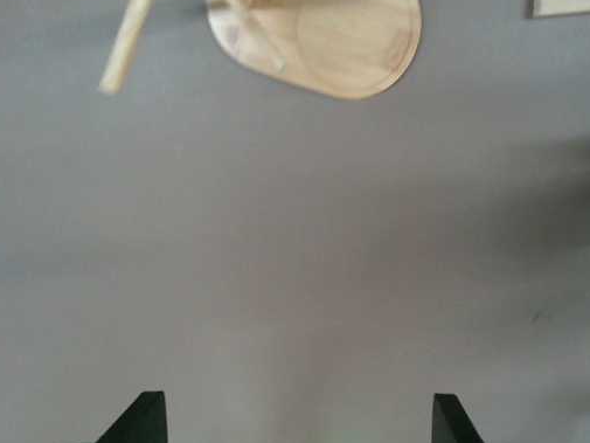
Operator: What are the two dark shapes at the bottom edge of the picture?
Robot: the gripper's fingers
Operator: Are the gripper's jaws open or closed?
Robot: open
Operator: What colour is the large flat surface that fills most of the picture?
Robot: The surface is grey.
Operator: Sideways distance, fingertips to the point seen at (337,21)? Use a full sentence.
Robot: I need to move sideways to line up with the point seen at (337,21), and the move is 20 mm right.
